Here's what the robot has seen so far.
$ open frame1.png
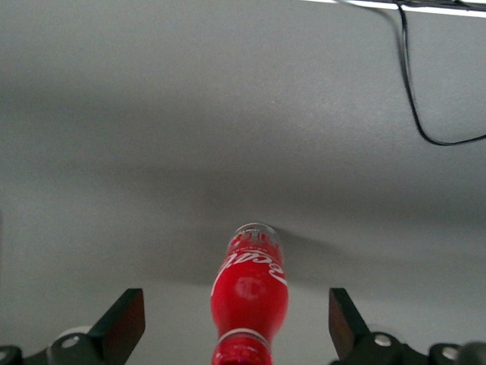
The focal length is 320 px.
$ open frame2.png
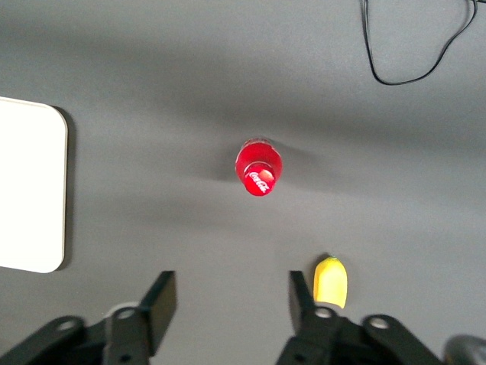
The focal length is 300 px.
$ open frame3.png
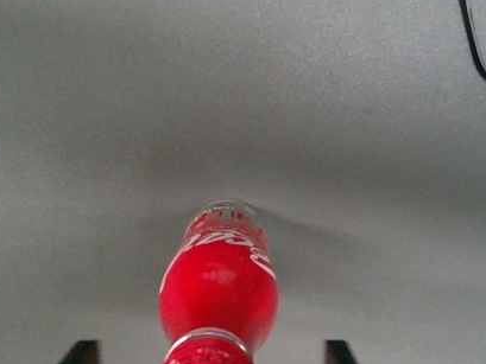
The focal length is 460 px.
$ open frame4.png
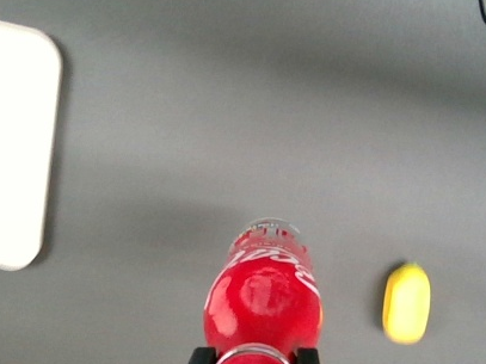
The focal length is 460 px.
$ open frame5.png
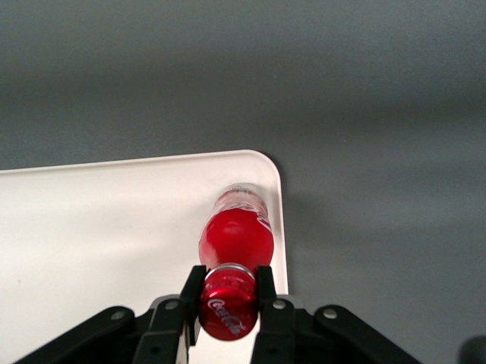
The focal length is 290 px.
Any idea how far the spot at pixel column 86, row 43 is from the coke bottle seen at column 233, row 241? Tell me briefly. 27 cm
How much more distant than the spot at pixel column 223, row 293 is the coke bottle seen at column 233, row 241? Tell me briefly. Around 5 cm, I think.
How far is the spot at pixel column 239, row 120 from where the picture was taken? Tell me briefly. It's roughly 30 cm from the lens.
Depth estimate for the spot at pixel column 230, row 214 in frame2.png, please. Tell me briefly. The depth is 45 cm.
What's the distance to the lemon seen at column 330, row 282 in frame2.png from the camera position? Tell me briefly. Approximately 41 cm.
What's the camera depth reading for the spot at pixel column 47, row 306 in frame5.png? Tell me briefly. Estimated at 33 cm.
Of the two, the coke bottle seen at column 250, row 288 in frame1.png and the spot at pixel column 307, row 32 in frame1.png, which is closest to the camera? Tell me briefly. The coke bottle seen at column 250, row 288 in frame1.png, it seems.
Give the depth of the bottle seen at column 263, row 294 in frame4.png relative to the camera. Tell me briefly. 17 cm or so.
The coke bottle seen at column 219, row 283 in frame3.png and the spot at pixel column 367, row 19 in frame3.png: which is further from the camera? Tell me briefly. It would be the spot at pixel column 367, row 19 in frame3.png.
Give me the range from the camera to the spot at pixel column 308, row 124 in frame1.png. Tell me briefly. Maybe 29 cm.
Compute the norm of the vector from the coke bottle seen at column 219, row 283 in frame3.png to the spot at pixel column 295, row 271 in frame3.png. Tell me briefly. Around 15 cm.
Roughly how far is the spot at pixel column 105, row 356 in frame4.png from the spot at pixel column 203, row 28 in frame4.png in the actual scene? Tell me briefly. They're about 40 cm apart.
